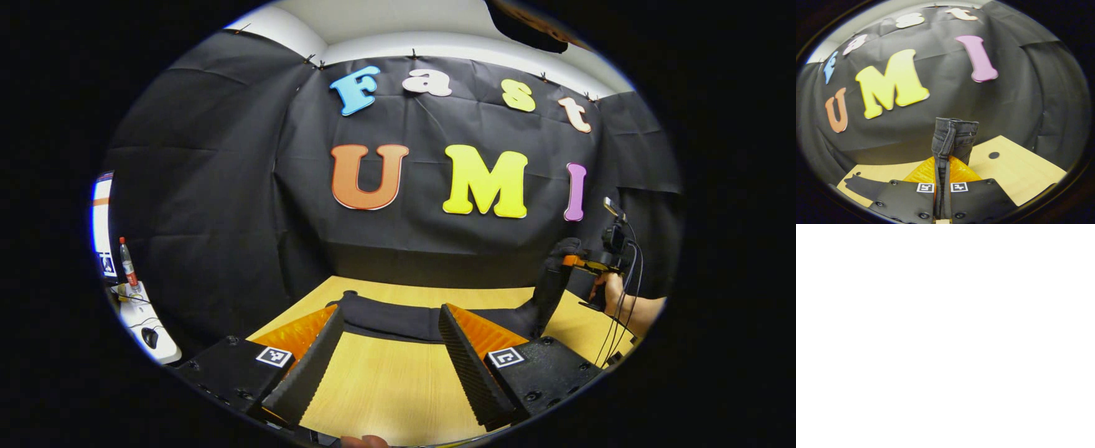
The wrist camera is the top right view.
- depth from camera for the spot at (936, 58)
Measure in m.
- Approximately 0.400 m
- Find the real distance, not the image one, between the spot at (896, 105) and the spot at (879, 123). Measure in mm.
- Approximately 143 mm
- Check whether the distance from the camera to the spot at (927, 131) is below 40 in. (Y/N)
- Y
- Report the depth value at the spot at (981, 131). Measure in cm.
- Approximately 50.4 cm
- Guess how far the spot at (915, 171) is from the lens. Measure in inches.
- Approximately 3.3 in
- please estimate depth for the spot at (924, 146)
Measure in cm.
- Approximately 45.8 cm
